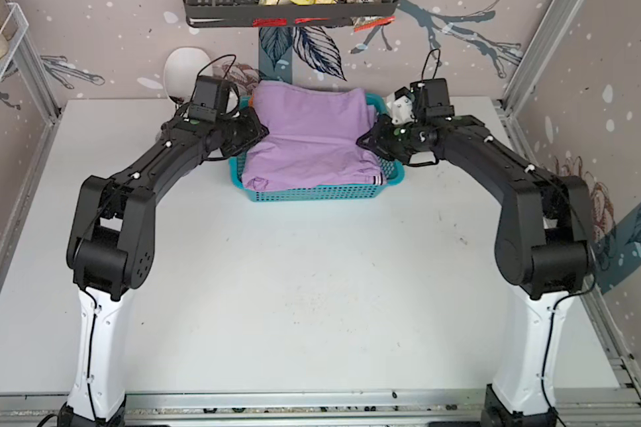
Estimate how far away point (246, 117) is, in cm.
91.7
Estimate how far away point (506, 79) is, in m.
1.24
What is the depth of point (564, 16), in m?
1.05
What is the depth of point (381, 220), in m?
1.03
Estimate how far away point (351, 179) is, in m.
0.93
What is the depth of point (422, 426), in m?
0.78
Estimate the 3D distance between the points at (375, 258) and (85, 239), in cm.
59.0
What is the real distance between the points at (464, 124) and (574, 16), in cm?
51.4
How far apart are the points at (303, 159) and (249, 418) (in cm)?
47.9
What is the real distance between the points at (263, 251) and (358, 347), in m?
0.25
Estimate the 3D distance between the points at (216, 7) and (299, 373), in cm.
69.1
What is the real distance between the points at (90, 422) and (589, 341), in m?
0.85
